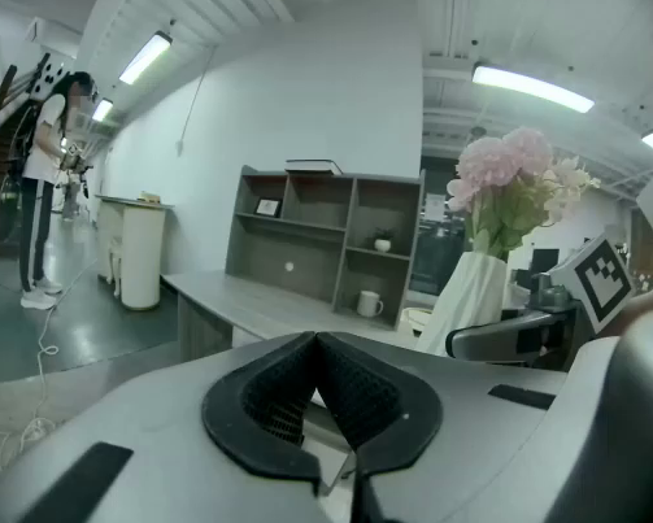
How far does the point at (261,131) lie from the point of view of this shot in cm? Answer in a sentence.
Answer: The camera is separated from the point at (261,131) by 103.1 cm.
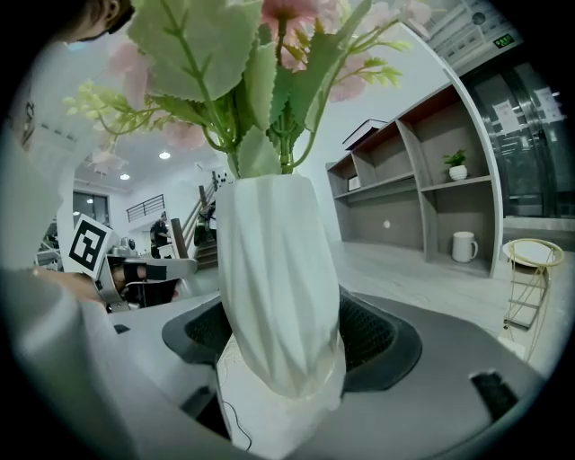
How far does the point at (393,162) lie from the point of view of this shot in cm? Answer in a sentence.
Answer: The camera is separated from the point at (393,162) by 53.8 cm.
